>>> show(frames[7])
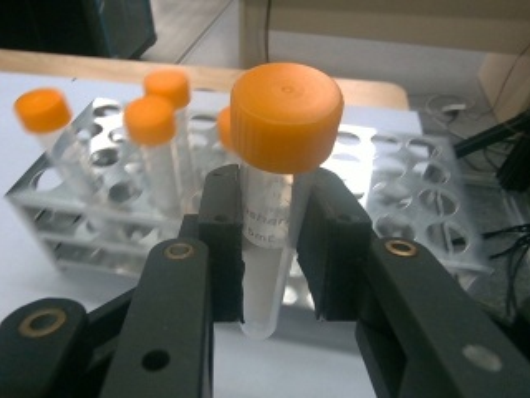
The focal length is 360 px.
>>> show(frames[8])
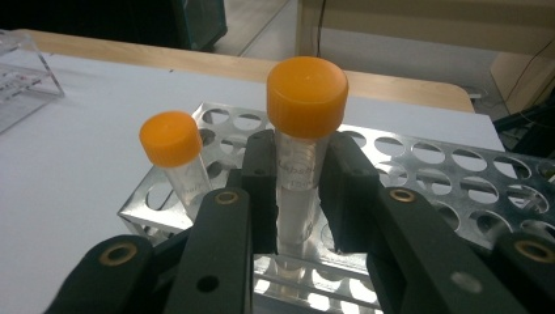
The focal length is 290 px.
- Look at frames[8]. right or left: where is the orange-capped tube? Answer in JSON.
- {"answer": "left"}
